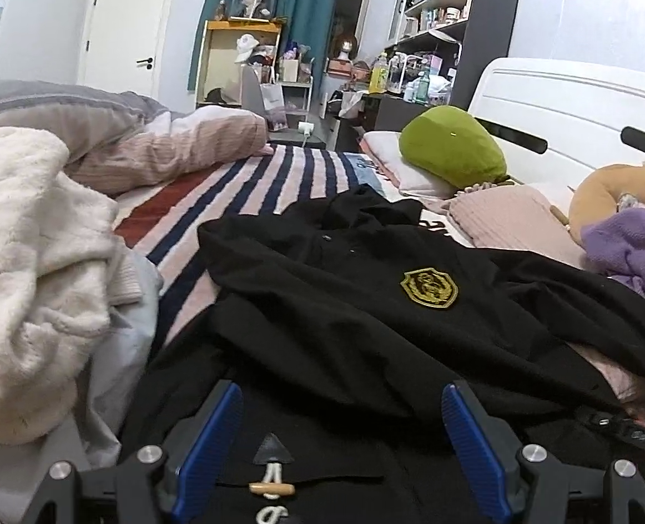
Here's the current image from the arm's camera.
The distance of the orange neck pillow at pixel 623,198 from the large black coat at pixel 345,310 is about 0.728 m.
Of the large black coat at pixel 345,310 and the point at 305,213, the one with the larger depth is the point at 305,213.
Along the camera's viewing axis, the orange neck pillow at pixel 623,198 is 0.542 m out.
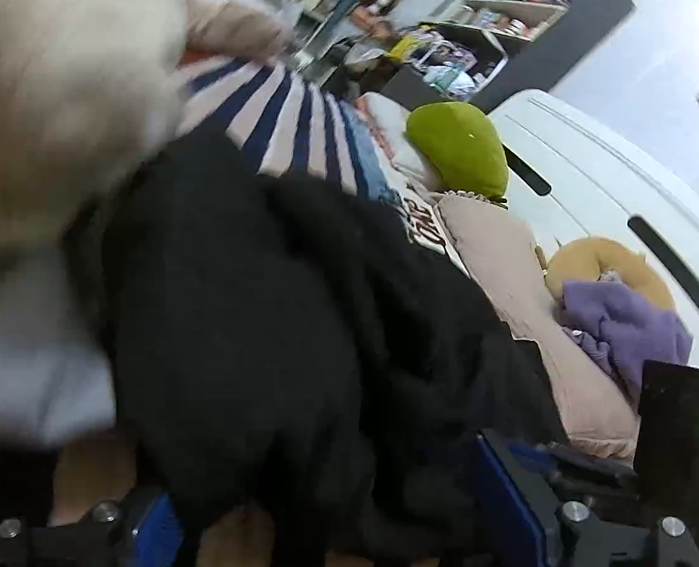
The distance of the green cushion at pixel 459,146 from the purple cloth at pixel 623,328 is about 0.643 m.
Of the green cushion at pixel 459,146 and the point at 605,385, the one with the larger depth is the green cushion at pixel 459,146.
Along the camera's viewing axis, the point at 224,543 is 0.136 m out.
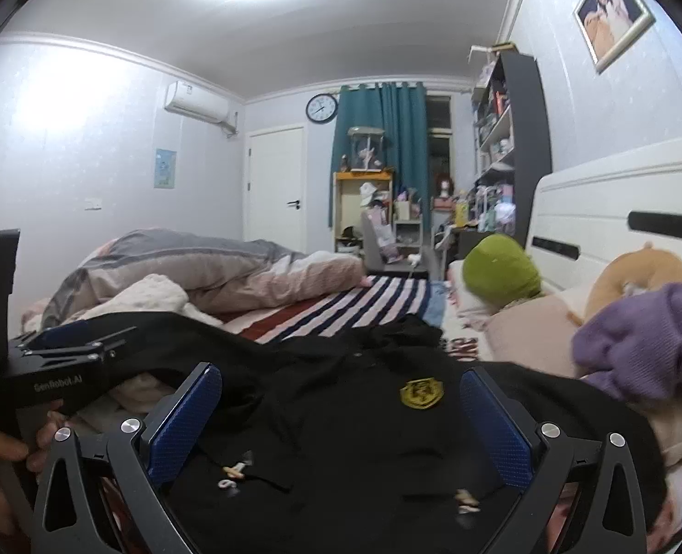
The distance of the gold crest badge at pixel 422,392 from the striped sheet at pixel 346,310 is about 0.574 m.
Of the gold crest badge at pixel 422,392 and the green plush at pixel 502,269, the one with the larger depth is the green plush.
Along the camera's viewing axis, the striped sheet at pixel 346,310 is 1.055 m out.
